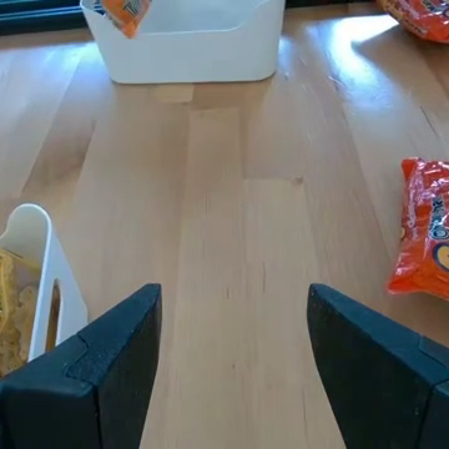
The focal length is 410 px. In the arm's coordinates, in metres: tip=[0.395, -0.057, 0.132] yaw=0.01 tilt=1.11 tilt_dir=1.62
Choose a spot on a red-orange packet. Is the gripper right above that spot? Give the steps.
Red-orange packet: pixel (445, 20)
Going straight down, the gripper lands at: (237, 444)
Offset right in the image ~ 0.223 m
Offset up in the image ~ 0.345 m
Image right, in the arm's axes = (cos(yaw), sin(yaw)) = (cos(0.01), sin(0.01)) = (1.000, 0.010)
Image up, in the arm's axes = (-sin(yaw), cos(yaw)) = (-0.010, 1.000)
Move = offset right * image right + offset up * image up = 0.223 * (1.000, 0.010) + 0.345 * (-0.010, 1.000) = (0.220, 0.347) m
New position = tip + move = (0.395, -0.057) + (0.220, 0.347) = (0.615, 0.290) m
Distance to move = sqrt(0.220**2 + 0.347**2) = 0.411 m
Lined up (within 0.02 m)? 0.411 >= 0.02, so no
